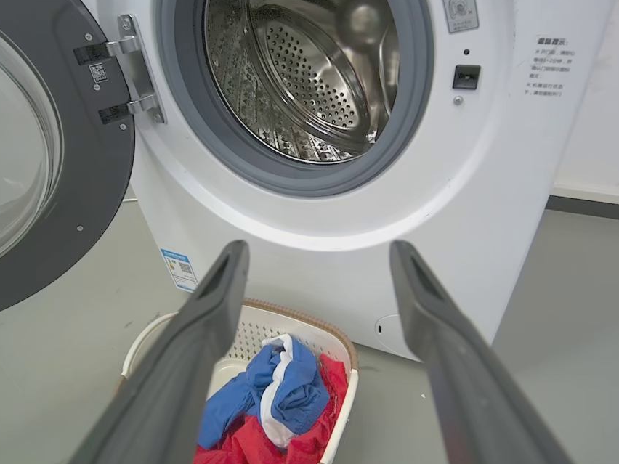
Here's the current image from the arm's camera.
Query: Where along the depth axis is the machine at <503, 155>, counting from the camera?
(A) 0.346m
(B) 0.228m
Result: (A) 0.346m
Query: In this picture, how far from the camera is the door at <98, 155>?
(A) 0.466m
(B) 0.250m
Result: (A) 0.466m
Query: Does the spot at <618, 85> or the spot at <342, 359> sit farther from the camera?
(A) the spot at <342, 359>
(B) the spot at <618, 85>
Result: (B) the spot at <618, 85>
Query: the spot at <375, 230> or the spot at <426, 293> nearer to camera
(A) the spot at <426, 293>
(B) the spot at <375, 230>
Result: (A) the spot at <426, 293>
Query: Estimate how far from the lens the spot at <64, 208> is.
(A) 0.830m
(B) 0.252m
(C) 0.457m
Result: (C) 0.457m
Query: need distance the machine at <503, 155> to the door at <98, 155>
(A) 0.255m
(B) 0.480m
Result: (B) 0.480m
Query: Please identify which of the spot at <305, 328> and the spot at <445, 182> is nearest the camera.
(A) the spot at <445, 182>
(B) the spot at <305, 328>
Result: (A) the spot at <445, 182>
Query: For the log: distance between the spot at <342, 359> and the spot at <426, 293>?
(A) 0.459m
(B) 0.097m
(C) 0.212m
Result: (A) 0.459m
